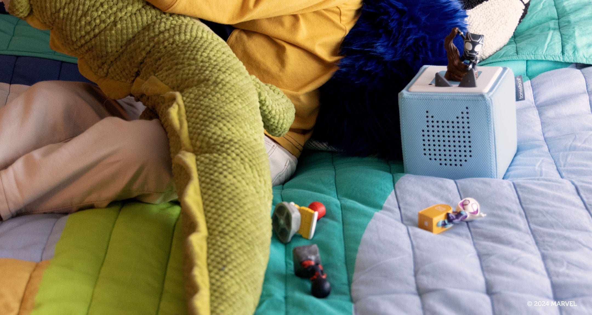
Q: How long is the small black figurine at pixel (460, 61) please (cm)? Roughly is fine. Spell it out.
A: six centimetres
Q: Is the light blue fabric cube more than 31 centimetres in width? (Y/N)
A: N
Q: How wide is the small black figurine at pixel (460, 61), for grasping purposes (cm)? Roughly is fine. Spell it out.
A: four centimetres
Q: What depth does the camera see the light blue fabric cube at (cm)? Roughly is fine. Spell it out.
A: eighty centimetres
